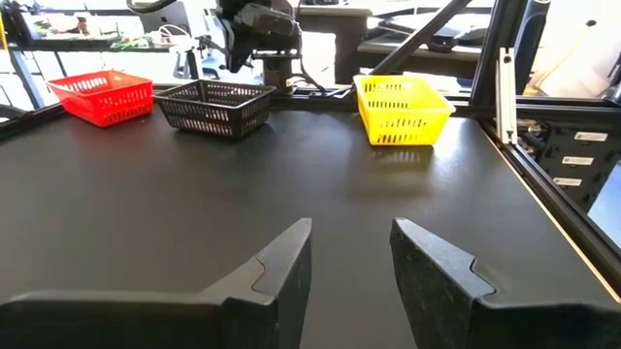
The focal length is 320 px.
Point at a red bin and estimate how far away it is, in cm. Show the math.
Pixel: (107, 97)
Endpoints: (63, 106), (151, 90)
Size in the image = sqrt((151 - 63)**2 + (106 - 90)**2) = 89 px
Physical size ~ 14.9 cm
Depth = focal length * physical size / size in the image = 320 * 14.9 / 89 = 53.6 cm
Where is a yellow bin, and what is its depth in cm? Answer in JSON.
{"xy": [406, 111], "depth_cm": 40.2}
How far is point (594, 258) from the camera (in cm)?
25.9
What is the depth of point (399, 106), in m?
0.53
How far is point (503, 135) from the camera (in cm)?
44.7
